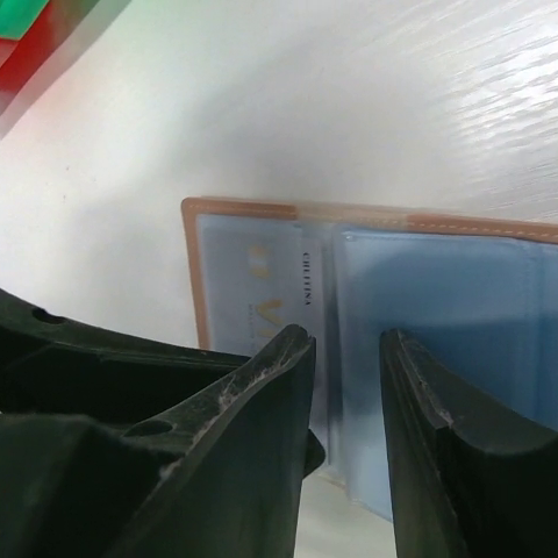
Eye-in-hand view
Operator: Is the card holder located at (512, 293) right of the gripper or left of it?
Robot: Right.
